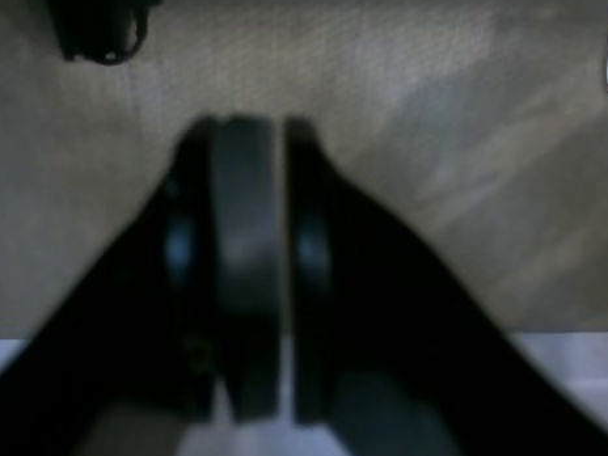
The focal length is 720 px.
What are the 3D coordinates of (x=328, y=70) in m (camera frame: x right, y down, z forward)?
(0.026, -0.178, 0.814)

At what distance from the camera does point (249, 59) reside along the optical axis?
791 millimetres

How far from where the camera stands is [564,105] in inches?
34.65

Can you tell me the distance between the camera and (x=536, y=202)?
3.278 feet

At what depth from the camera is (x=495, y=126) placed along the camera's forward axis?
895mm

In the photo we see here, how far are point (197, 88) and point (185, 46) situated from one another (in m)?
0.06

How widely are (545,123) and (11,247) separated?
0.72m

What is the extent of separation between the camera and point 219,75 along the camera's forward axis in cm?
80.4

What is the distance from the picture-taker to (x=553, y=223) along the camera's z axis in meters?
1.03

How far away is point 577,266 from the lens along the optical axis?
1108mm

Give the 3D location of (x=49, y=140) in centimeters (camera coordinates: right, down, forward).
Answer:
(-30.6, -10.4, 84.7)

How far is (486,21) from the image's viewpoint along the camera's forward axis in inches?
31.01

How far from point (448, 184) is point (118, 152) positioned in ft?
1.41

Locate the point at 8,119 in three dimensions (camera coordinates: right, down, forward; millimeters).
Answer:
(-344, -126, 819)

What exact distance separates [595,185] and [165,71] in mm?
589

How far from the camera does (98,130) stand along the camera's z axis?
0.84 meters
